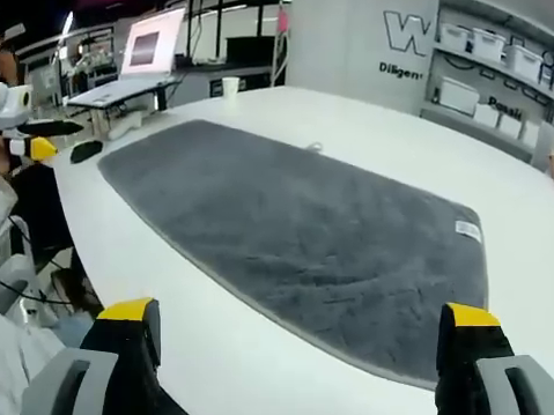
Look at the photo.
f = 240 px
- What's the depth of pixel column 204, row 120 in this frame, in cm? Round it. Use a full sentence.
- From the viewpoint of this photo, pixel column 204, row 120 is 66 cm away.
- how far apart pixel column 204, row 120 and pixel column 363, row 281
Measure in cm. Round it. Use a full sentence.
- Pixel column 204, row 120 and pixel column 363, row 281 sit about 61 cm from each other.
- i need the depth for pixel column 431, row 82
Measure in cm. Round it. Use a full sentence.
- From the viewpoint of this photo, pixel column 431, row 82 is 195 cm away.
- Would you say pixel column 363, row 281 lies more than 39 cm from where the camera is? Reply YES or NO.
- NO
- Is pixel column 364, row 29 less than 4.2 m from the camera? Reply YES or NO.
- YES
